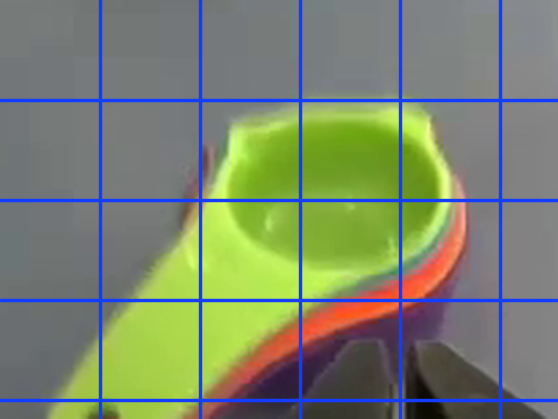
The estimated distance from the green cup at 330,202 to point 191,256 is 1.9 inches.
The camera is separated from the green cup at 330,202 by 10.7 inches.
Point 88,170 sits 13.9 inches from the camera.
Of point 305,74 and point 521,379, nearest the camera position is point 521,379.
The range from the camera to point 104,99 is 15.1 inches.
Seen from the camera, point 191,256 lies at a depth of 9.7 inches.
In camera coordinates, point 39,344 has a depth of 11.8 inches.
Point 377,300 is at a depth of 9.6 inches.
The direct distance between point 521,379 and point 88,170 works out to 7.2 inches.
